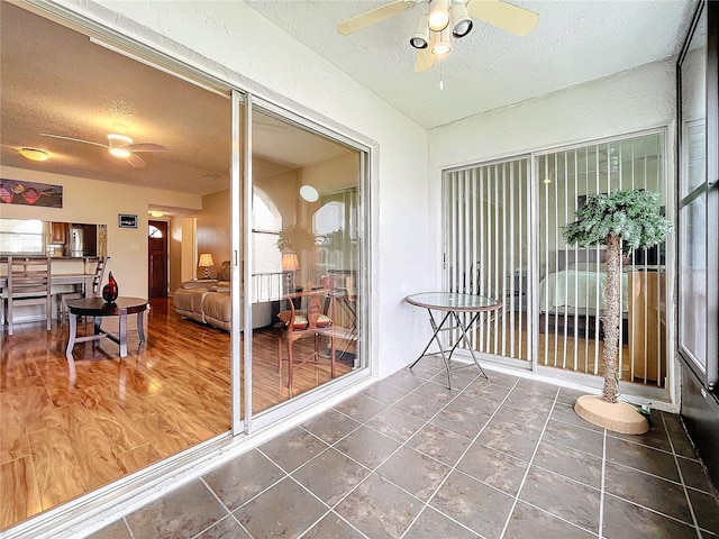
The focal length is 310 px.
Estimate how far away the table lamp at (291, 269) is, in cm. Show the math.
Opposite edges: (290, 251), (290, 292)
True size ≈ 30.6 cm
Size in the image = 292 - 251 = 41 px
Depth = focal length * true size / size in the image = 310 * 30.6 / 41 = 231.4 cm
